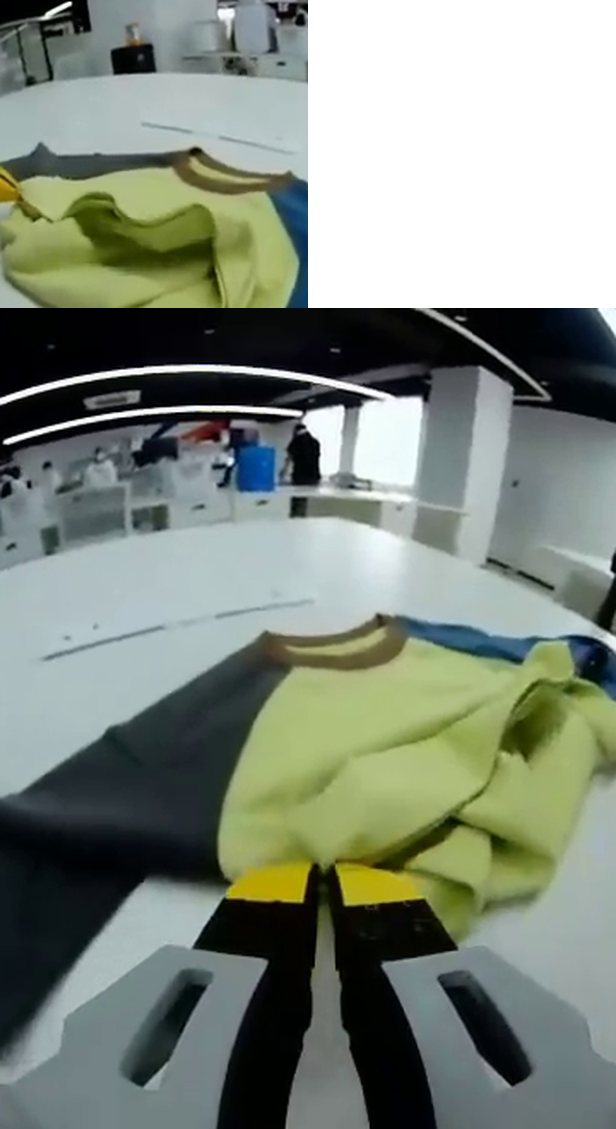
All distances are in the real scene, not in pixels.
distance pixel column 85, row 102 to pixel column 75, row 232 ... 73.6cm
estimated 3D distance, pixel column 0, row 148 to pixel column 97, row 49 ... 307.7cm
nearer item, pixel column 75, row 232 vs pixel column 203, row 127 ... Pixel column 75, row 232
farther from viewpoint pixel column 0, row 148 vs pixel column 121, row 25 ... Pixel column 121, row 25
